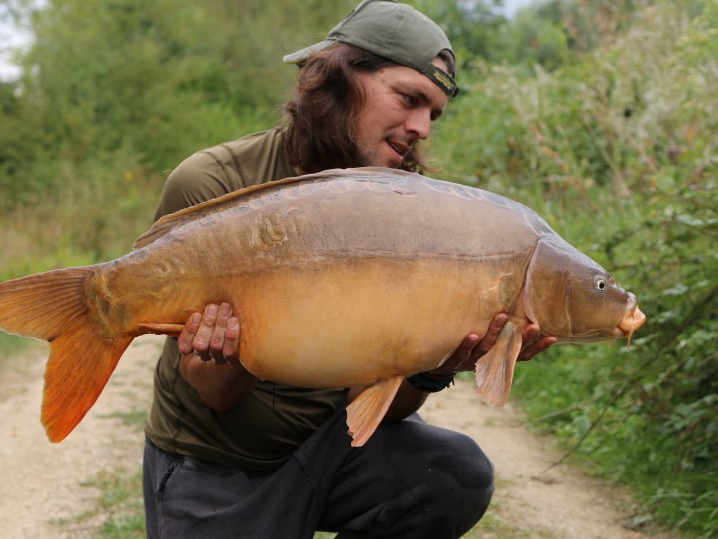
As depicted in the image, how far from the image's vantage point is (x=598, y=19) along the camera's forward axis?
7.51 metres

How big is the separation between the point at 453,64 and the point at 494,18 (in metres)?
29.5

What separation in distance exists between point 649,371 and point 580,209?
242 centimetres

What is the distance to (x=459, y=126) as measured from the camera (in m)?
9.00

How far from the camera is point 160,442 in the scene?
2.28 m

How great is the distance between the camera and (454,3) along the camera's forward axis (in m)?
22.9

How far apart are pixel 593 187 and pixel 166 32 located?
43.5 feet

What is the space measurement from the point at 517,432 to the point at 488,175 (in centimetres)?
322

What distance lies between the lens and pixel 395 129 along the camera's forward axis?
2330 mm

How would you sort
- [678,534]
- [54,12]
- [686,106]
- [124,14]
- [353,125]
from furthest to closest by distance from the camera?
[54,12] → [124,14] → [686,106] → [678,534] → [353,125]

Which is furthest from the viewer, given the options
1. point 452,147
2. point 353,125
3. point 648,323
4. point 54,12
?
point 54,12

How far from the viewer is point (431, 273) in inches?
67.3

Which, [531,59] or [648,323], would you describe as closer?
[648,323]

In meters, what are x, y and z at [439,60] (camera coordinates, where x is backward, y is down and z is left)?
(-2.37, -0.53, -0.21)

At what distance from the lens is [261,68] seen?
2283 centimetres

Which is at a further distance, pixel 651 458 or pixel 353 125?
pixel 651 458

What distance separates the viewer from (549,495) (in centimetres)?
379

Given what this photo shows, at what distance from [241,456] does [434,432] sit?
1.69 feet

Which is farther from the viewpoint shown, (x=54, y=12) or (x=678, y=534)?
(x=54, y=12)

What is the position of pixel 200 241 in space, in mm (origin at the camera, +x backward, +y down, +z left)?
(-1756, -52, 297)

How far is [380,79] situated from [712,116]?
324cm

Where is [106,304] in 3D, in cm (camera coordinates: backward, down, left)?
(-176, 7, 48)

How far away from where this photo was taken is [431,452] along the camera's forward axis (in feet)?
7.86
